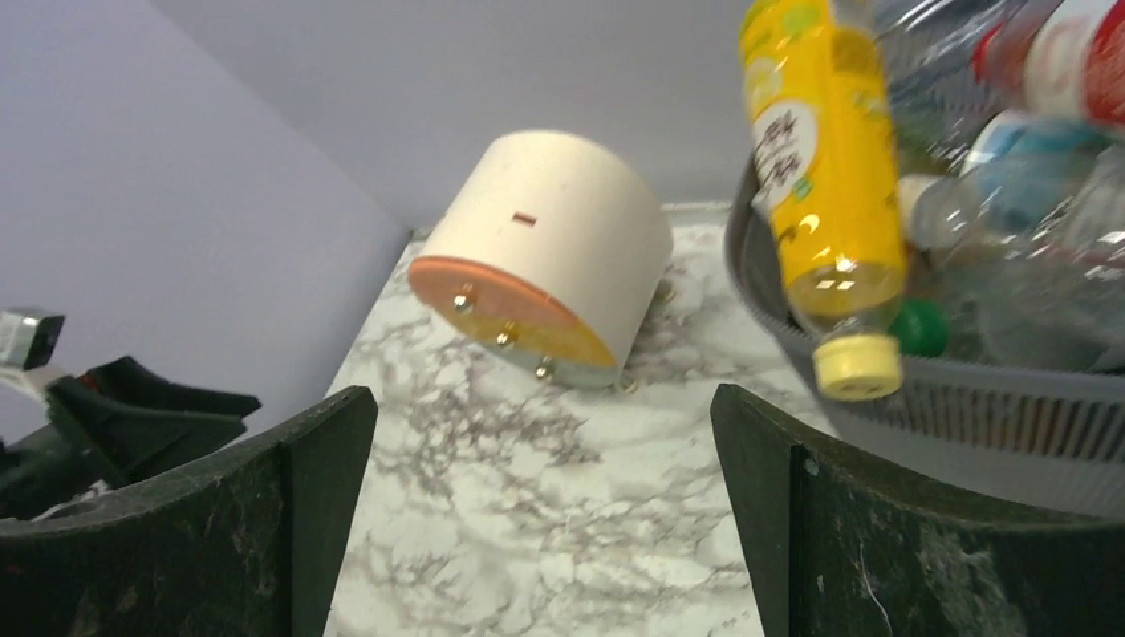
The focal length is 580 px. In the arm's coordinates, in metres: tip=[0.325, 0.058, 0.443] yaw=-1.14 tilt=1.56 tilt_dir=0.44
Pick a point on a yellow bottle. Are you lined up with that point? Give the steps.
Yellow bottle: at (823, 173)
Where the gripper would land if lowered straight down: below the picture
Gap right in the picture ≈ 0.092 m
Gap up in the picture ≈ 0.118 m
Picture right, in the arm's axes = (cos(yaw), sin(yaw)) = (cos(-1.14), sin(-1.14)) = (0.418, -0.909)
Picture up, in the arm's axes = (-sin(yaw), cos(yaw)) = (0.909, 0.418)
Move = gap right * picture right + gap up * picture up = 0.092 * (0.418, -0.909) + 0.118 * (0.909, 0.418) = (0.146, -0.034) m
Goal = tip + move = (0.325, 0.058) + (0.146, -0.034) = (0.471, 0.024) m
Distance to move = sqrt(0.146^2 + (-0.034)^2) = 0.150 m
Lined up (within 0.02 m)? 0.150 >= 0.02, so no
